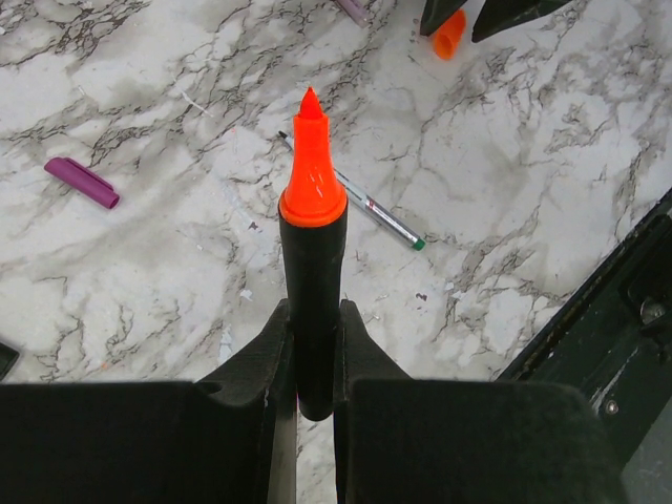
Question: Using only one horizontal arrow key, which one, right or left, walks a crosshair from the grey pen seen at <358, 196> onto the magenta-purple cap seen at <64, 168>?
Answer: left

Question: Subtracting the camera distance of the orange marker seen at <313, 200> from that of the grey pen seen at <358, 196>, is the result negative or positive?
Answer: positive

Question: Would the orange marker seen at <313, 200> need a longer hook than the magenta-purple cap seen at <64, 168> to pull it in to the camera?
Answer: no

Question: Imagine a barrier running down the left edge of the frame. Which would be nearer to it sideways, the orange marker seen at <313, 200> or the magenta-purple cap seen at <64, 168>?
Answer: the magenta-purple cap

